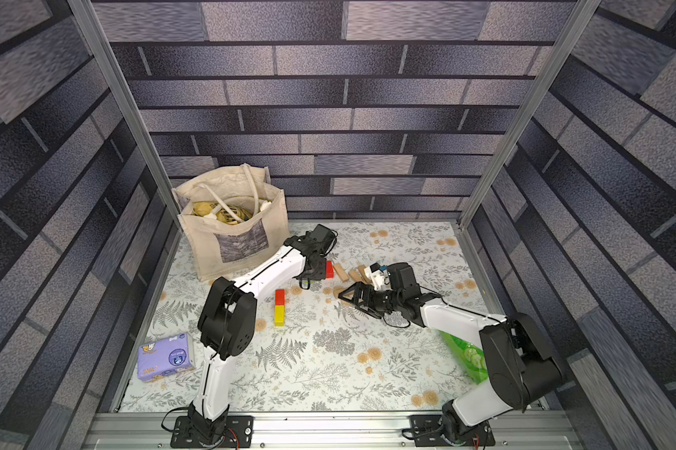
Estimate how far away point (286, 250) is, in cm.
66.6
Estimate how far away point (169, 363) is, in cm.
81.1
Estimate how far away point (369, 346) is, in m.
0.906
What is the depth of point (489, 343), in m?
0.476
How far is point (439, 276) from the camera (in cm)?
106.4
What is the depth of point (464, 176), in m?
1.114
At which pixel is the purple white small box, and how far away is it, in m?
(173, 354), 0.826 m
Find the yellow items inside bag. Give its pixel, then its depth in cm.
(199, 209), 92.3 cm
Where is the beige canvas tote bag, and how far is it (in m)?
(230, 214), 0.910 m
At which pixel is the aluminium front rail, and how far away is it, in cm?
(312, 431), 77.1 cm
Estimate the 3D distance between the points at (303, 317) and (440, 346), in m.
0.429
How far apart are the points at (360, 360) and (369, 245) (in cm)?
45.5
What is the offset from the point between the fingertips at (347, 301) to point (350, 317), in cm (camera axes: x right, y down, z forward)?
2.0, 6.4, 6.3
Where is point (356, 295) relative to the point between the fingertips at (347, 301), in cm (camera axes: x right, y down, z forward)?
1.3, -3.4, -9.6
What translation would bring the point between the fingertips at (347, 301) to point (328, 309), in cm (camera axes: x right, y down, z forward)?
-5.2, 4.4, 8.8
